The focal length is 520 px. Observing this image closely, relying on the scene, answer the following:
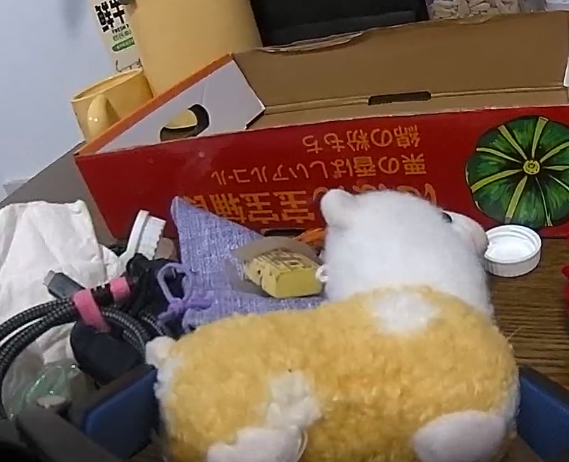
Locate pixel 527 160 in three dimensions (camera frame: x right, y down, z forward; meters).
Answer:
(0.108, -0.032, 0.215)

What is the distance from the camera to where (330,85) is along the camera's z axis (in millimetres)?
486

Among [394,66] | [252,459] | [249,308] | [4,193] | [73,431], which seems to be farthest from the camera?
[4,193]

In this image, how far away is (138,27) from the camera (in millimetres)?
531

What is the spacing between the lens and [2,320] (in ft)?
0.828

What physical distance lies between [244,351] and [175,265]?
0.369ft

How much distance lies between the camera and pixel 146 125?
40.4cm

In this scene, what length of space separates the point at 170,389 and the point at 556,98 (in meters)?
0.386

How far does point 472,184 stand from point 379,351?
0.150 metres

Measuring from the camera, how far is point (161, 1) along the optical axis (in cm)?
50.5

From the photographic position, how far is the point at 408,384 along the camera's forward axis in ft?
0.341

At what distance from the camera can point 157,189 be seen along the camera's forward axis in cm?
32.4

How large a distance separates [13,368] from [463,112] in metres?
0.224

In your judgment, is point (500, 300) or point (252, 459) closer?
point (252, 459)

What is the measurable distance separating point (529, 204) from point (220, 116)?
319 mm

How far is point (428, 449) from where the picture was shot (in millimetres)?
98

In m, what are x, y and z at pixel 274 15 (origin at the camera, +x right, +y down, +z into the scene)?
(-0.016, -0.269, 0.618)

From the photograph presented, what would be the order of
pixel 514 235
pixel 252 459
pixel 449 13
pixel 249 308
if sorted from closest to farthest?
pixel 252 459
pixel 249 308
pixel 514 235
pixel 449 13

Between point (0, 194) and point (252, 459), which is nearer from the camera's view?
point (252, 459)

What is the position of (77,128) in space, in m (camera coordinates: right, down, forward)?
(-0.459, -0.226, 1.081)

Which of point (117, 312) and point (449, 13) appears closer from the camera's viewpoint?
point (117, 312)

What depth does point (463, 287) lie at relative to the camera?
13.9cm

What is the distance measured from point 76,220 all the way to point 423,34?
31.5cm
